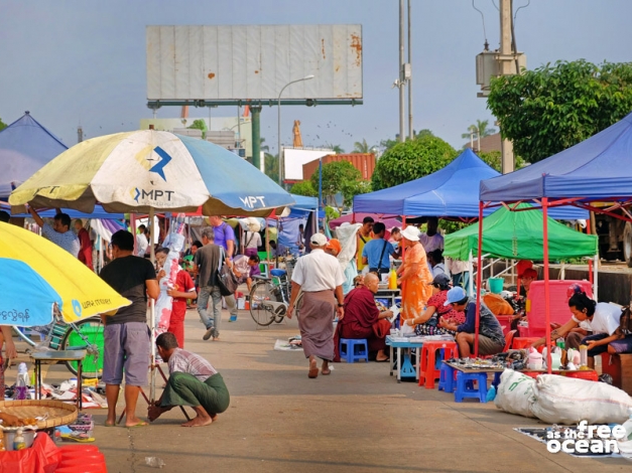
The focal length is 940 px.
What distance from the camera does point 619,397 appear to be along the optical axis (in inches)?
353

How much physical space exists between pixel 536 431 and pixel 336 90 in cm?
4507

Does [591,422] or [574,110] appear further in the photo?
[574,110]

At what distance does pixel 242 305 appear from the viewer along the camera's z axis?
2436cm

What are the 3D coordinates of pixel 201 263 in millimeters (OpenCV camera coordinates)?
(-2057, 478, 16879)

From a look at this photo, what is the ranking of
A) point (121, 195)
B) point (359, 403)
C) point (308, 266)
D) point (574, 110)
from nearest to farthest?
1. point (121, 195)
2. point (359, 403)
3. point (308, 266)
4. point (574, 110)

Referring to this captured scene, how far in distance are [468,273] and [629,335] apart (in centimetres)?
897

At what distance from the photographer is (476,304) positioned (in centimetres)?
1189

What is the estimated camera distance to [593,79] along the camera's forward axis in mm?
20253

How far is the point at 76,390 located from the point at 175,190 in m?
3.22

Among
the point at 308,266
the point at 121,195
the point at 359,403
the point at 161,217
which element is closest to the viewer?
the point at 121,195

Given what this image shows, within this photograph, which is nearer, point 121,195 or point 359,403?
point 121,195

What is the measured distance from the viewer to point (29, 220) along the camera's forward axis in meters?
25.5

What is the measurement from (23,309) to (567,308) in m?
11.3

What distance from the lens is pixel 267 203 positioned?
374 inches

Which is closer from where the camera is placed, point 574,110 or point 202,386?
point 202,386

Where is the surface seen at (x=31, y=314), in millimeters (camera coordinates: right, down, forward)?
(-1547, 425, 5136)

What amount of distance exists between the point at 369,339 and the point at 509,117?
28.1 ft

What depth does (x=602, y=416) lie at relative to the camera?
29.4 feet

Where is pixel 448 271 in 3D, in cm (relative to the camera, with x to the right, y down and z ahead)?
(288, 76, 2057)

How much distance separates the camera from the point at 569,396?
903 cm

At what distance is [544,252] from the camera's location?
10463 millimetres

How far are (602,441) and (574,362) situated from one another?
257cm
